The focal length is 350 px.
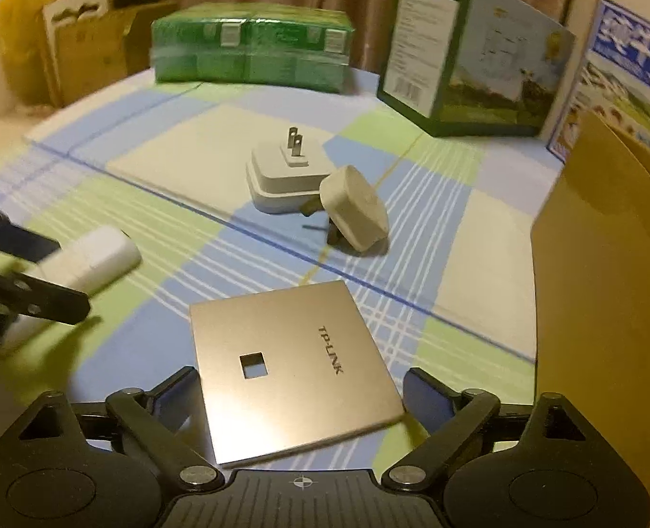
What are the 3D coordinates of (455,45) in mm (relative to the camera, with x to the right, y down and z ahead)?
(142, -234, 312)

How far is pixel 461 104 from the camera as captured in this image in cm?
37.2

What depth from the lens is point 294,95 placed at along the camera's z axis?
0.421 meters

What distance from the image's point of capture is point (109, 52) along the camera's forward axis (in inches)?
32.09

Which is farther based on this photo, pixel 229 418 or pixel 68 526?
pixel 229 418

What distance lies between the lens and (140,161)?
0.924ft

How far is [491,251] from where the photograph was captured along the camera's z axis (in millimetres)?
260

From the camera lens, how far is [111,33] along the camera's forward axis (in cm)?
77.7

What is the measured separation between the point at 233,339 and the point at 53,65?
1432 mm

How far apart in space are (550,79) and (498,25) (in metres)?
0.173

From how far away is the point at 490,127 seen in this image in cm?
42.3

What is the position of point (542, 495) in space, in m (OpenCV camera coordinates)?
(0.039, 0.039, 0.044)

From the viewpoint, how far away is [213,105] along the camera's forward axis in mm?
377

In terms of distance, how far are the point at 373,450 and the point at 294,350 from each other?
2.32 inches

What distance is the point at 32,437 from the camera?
0.054m

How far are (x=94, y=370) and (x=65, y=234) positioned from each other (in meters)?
0.122

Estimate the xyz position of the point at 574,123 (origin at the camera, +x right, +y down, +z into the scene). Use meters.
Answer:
(0.371, -0.213, 0.405)

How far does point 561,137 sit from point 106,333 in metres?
0.598

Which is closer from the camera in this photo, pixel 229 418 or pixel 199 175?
pixel 229 418

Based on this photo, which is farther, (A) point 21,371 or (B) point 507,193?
(B) point 507,193

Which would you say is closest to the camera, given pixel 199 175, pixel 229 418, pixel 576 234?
pixel 229 418

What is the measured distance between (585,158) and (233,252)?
25.4cm

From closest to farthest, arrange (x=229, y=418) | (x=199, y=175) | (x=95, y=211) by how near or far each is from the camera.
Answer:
(x=229, y=418), (x=95, y=211), (x=199, y=175)
